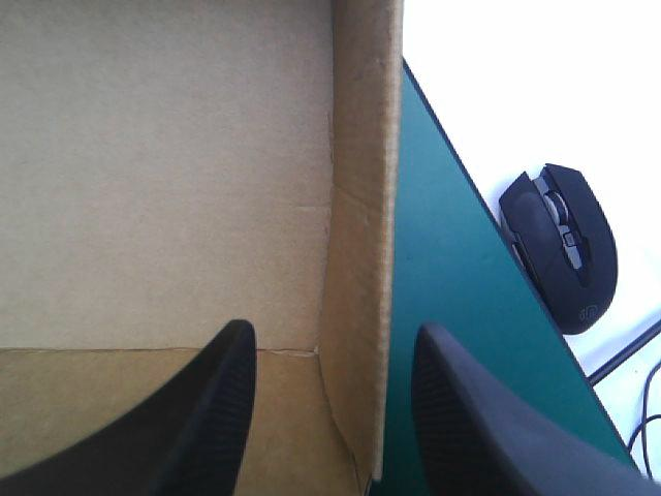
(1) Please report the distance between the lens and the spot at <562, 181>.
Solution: The depth of the spot at <562, 181> is 290 mm.
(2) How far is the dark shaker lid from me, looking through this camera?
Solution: I can't answer that: there isn't a dark shaker lid in the photo.
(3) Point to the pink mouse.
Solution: No pink mouse in view, so I can't say.
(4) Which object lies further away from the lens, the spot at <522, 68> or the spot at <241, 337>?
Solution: Between the spot at <241, 337> and the spot at <522, 68>, the one that lies farther from the camera is the spot at <522, 68>.
